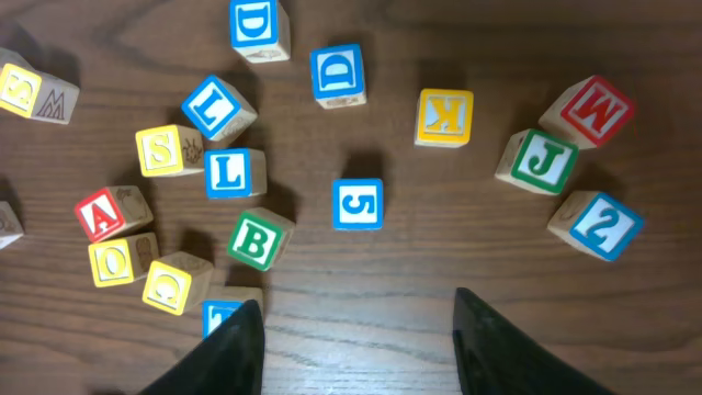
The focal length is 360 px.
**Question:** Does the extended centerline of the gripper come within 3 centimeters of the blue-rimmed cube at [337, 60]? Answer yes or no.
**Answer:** no

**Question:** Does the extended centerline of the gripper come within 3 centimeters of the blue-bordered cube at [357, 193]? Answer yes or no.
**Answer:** yes

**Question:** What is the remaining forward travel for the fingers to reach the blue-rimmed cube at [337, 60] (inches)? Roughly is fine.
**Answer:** 6

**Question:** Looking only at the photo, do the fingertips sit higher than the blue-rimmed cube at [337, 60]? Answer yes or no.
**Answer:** no

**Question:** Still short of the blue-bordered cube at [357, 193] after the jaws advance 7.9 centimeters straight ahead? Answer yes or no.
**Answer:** yes

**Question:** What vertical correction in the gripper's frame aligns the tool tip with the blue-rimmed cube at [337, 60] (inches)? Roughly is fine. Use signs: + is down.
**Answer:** -2

